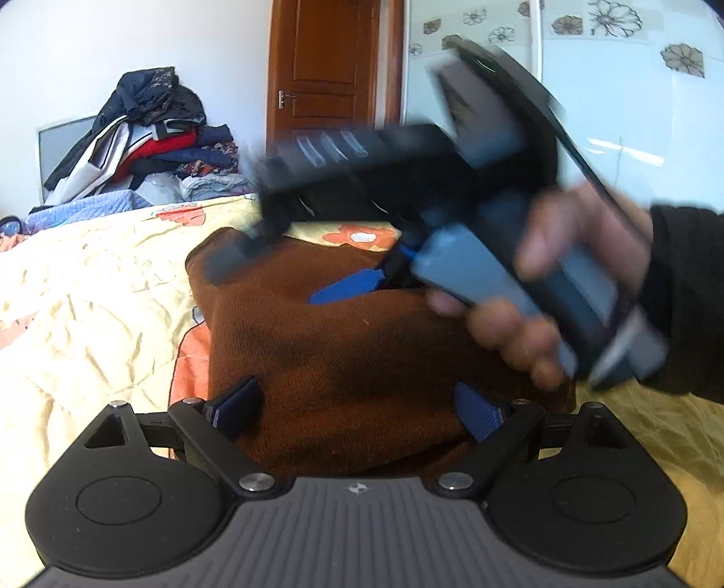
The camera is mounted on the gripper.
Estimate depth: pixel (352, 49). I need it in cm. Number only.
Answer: 220.4
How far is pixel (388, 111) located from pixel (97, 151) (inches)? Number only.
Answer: 60.3
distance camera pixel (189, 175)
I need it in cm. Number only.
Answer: 176.8
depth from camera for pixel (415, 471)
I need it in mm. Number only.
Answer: 133
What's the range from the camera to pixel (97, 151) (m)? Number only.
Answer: 1.238
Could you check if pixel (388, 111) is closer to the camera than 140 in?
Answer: Yes
